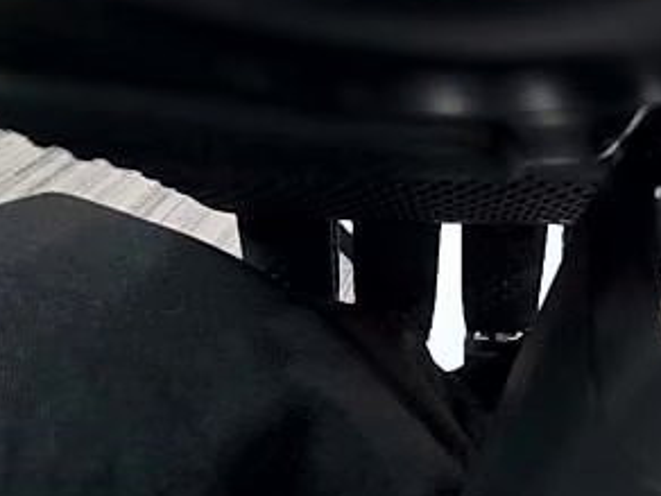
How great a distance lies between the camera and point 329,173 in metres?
0.076

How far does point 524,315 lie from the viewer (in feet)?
0.385

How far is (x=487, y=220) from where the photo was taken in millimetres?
93

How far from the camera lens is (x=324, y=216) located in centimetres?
9.3

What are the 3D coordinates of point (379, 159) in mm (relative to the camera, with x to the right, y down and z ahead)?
(5, -8, 68)

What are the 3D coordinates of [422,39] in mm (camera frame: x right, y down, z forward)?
(7, -15, 52)

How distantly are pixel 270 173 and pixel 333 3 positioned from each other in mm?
29

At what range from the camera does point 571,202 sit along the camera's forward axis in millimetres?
84

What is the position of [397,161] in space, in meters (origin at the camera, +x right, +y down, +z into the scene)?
(0.007, -0.008, 0.068)

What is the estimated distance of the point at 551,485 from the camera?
0.065m

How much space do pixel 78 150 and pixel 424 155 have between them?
0.111ft

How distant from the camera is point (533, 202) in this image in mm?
86

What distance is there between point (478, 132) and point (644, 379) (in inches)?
1.01

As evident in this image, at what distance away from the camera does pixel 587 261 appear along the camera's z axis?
0.065 m

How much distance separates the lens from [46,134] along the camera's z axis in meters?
0.072
